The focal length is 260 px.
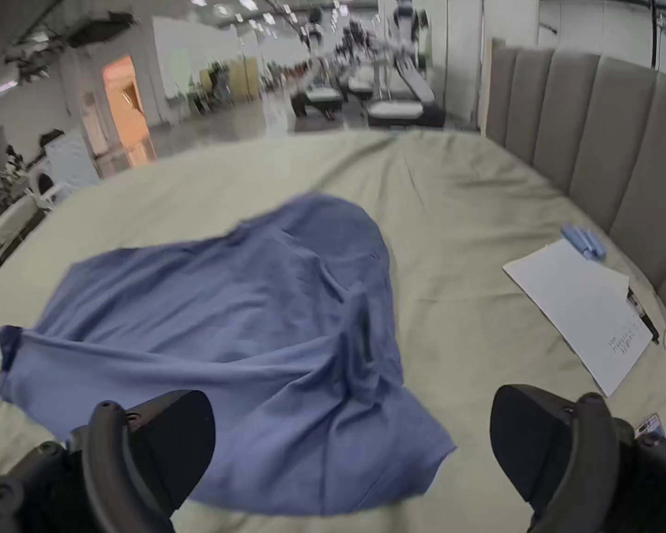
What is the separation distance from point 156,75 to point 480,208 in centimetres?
802.0

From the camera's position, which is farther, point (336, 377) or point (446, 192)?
point (446, 192)

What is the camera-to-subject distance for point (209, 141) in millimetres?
3272

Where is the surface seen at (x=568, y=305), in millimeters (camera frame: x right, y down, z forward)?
(289, 49, 238)

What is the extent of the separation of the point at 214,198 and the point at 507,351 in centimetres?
57.9

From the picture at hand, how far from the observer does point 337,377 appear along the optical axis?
8.02 inches

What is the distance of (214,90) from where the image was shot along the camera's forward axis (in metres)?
5.473

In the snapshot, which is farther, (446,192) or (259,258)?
(446,192)

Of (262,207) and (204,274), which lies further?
(262,207)

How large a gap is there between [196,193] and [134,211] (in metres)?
0.183

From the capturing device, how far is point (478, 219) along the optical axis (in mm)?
390

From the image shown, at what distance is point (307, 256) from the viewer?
307mm

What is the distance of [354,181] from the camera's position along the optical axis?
0.522 meters

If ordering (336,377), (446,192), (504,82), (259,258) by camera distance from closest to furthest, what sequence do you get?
(336,377)
(259,258)
(446,192)
(504,82)

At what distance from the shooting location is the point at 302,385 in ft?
0.643

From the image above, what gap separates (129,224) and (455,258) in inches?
26.13

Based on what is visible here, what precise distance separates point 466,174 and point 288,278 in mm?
479

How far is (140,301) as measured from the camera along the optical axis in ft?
0.989

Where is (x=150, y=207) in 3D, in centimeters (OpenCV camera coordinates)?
(-45.4, -14.6, 55.0)

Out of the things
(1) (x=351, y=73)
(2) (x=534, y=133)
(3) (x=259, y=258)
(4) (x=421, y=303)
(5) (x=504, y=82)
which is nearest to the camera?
(4) (x=421, y=303)

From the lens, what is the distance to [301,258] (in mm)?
301

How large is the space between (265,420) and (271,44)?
8311mm

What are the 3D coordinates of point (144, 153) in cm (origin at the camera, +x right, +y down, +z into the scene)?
(-334.8, -196.9, 366.5)
